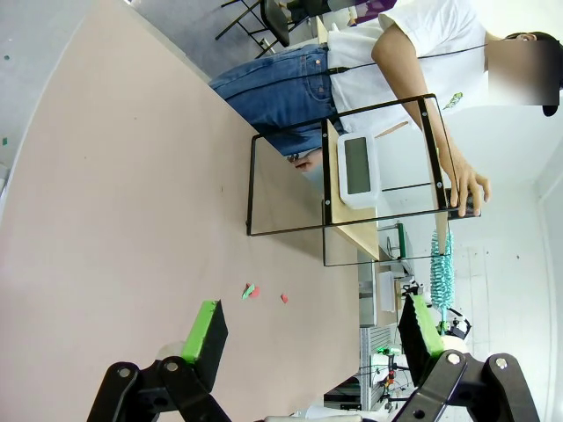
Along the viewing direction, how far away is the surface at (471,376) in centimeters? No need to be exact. 8 centimeters.
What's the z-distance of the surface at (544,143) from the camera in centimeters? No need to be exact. 233 centimeters.
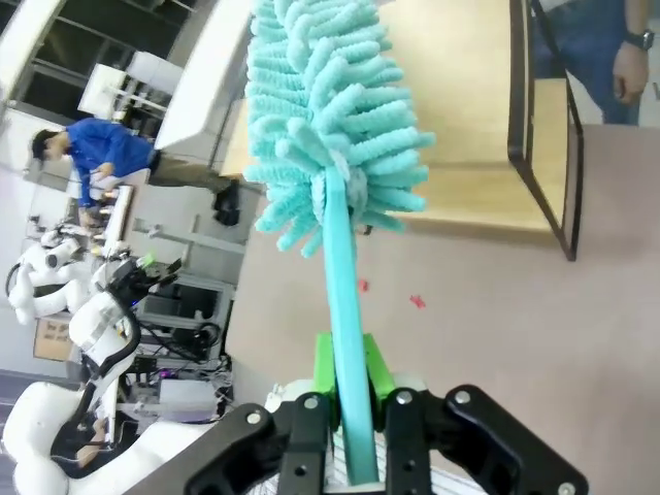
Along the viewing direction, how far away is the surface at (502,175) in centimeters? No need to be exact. 41 centimeters.
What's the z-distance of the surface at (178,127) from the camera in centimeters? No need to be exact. 168 centimeters.
